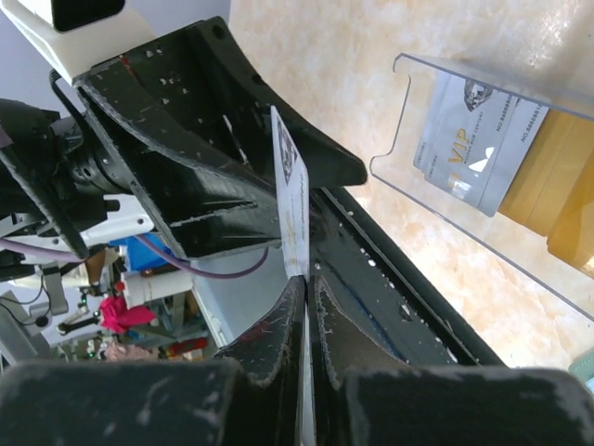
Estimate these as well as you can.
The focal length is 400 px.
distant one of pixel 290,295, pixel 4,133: pixel 4,133
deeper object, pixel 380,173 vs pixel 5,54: pixel 5,54
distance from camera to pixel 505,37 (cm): 27.4
